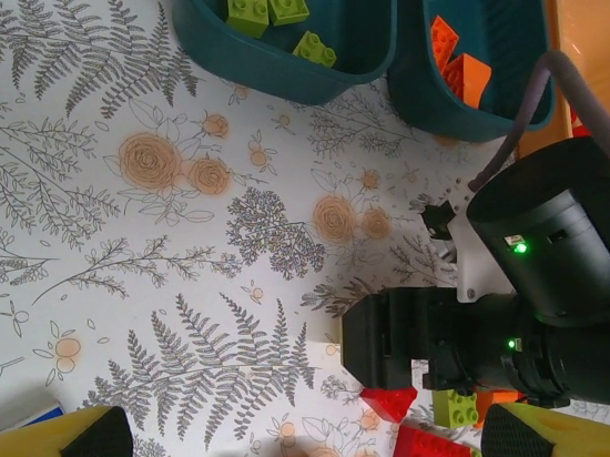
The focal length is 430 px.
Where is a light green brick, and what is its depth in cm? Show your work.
Position in the image: (455, 410)
Endpoints: (433, 409), (475, 409)
Apparent size = 475 − 433 = 42 px
Physical size ≈ 3.5 cm
Distance = focal length × physical size / apparent size = 430 × 3.5 / 42 = 35.8 cm
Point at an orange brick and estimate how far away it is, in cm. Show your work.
Position in the image: (467, 77)
Endpoints: (446, 67), (484, 88)
Apparent size = √((484 − 446)² + (88 − 67)²) = 43 px
Physical size ≈ 4.3 cm
Distance = focal length × physical size / apparent size = 430 × 4.3 / 43 = 43.0 cm
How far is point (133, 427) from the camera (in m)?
0.262
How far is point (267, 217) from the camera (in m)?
0.324
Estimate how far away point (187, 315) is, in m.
0.287
